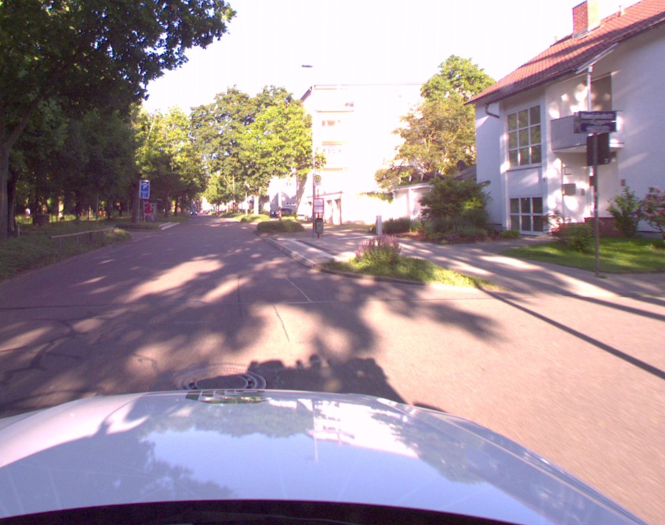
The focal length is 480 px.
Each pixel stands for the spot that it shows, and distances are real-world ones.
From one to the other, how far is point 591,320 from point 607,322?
0.53 ft

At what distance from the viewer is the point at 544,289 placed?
978 cm

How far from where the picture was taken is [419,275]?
10671 mm

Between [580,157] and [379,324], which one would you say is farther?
[580,157]

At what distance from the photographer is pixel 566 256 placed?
44.1 feet

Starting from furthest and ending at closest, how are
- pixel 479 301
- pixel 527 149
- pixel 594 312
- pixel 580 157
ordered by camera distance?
pixel 527 149 → pixel 580 157 → pixel 479 301 → pixel 594 312

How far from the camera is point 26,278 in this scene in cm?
1023

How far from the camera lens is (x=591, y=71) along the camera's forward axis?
55.8 ft

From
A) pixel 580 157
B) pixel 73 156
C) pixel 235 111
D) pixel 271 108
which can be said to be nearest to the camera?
pixel 580 157

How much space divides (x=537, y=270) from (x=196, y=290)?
7.37m

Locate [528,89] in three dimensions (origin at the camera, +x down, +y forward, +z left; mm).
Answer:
(-6435, 19663, -7007)

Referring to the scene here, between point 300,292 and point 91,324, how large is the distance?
153 inches

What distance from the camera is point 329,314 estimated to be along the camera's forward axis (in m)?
7.23

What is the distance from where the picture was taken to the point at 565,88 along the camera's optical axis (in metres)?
18.8

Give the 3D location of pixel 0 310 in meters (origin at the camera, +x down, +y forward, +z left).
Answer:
(0.80, 6.75, 5.18)

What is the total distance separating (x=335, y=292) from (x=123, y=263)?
7.25m

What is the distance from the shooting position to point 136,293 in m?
8.28

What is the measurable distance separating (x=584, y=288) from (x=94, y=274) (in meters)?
9.94

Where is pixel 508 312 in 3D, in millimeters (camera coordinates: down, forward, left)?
(653, 7708, -2329)

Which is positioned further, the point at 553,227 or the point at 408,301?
the point at 553,227

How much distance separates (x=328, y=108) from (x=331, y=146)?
6890mm

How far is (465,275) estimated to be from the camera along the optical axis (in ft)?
35.8

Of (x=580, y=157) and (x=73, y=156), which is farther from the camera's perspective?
(x=73, y=156)
